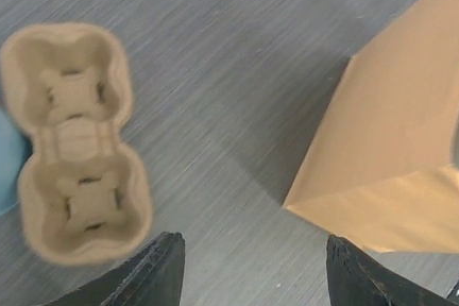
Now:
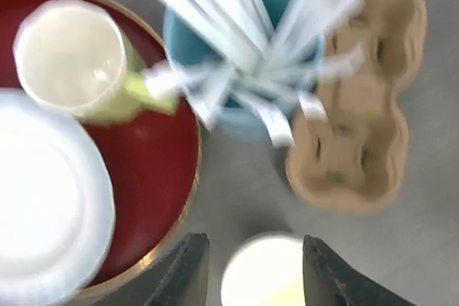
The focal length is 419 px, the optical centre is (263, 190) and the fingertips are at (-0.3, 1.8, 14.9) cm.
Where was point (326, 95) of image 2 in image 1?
[49, 153]
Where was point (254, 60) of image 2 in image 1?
out of view
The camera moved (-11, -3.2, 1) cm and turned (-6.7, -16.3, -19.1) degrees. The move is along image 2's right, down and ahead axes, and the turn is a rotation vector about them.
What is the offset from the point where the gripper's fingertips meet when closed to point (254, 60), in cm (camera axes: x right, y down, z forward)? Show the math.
Same point in image 1: out of view, so can't triangulate
Depth by eye ≈ 32.8 cm
Right of the camera = (x - centre x) · depth / focal length = (254 - 263) · 32.8 / 419 = -0.7 cm
Down from the camera = (y - centre y) · depth / focal length = (60 - 190) · 32.8 / 419 = -10.2 cm
Offset = (right, down, depth) - fingertips = (-0.7, -10.2, 32.8) - (-0.3, 1.8, 14.9) = (-0.4, -12.0, 17.9) cm
Between the fingers? no
